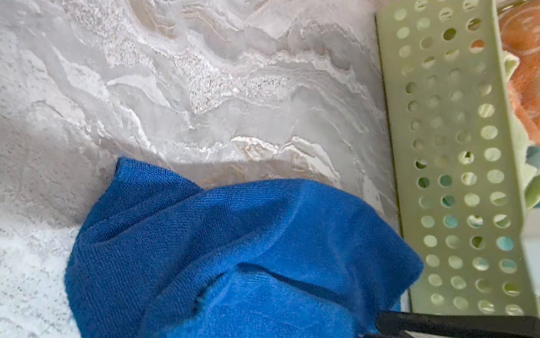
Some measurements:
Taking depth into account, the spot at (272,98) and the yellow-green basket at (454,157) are 16 cm apart.
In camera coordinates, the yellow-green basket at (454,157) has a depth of 34 cm.
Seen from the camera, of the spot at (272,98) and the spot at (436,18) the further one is the spot at (436,18).
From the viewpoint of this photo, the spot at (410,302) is 37 cm away.
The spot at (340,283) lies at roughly 28 cm from the camera.
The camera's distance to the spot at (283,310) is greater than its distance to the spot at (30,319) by 11 cm.
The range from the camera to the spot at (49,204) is 14 cm.
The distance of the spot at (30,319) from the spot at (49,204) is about 5 cm.
